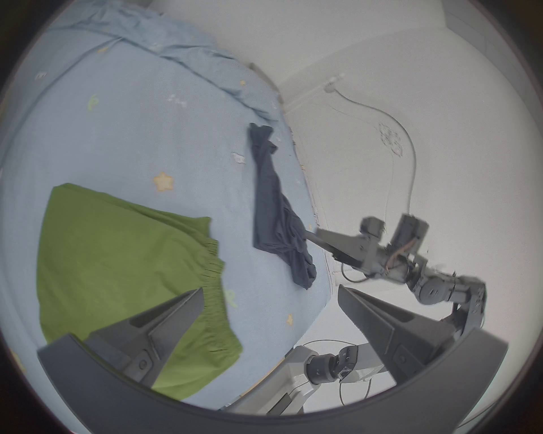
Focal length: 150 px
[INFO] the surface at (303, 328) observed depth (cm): 40.0
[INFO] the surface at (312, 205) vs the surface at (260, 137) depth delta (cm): 35.8
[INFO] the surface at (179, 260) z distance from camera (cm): 18.2
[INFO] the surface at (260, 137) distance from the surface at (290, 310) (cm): 55.7
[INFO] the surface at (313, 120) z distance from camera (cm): 90.1
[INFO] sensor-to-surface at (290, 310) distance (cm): 38.3
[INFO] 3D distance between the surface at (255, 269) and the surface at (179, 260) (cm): 18.6
